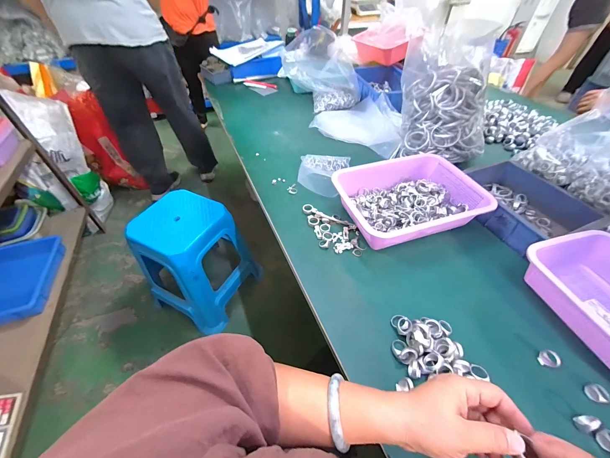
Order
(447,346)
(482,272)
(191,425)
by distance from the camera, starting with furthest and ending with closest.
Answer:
(482,272)
(447,346)
(191,425)

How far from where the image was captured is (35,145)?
1.17 metres

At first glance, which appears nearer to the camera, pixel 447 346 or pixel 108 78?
pixel 447 346

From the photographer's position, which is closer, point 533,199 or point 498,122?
point 533,199

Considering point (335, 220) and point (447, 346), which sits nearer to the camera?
point (447, 346)

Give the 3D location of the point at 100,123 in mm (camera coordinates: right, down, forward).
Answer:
(-1203, -618, 1513)

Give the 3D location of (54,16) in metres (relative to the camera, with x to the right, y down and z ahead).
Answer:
(-1.049, -0.890, 1.078)

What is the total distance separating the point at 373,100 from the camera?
94.0cm

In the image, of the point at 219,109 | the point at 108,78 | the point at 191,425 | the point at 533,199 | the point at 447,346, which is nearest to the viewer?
the point at 191,425

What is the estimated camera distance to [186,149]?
1652 mm

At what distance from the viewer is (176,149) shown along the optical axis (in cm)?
200.5

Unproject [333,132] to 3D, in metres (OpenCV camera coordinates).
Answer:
(0.096, -0.325, 0.865)

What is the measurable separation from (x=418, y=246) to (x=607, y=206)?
14.18 inches

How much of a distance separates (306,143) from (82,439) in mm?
808

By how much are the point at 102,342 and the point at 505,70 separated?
2.66m

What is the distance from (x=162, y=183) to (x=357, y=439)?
177.0 cm

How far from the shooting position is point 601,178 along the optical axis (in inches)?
20.51

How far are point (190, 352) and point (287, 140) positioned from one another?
73.5 centimetres

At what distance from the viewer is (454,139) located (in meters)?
0.67

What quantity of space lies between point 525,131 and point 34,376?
5.870ft

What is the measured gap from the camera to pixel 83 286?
1.28 meters

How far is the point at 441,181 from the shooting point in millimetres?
635

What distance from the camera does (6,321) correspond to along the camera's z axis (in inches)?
36.41
